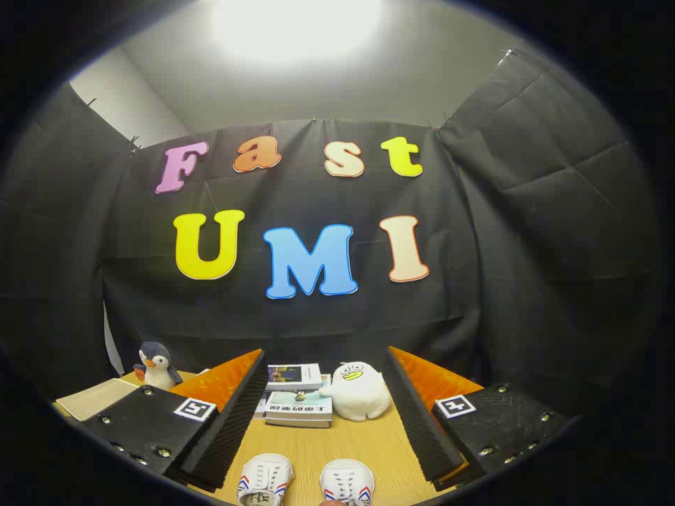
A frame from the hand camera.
The direct distance between the penguin toy near (x=155, y=365) and the white plush toy near (x=358, y=391) works out to 586 mm.
The estimated depth of the white plush toy near (x=358, y=391) from the camera is 462 mm.
The penguin toy near (x=155, y=365) has a depth from the camera of 433 mm.
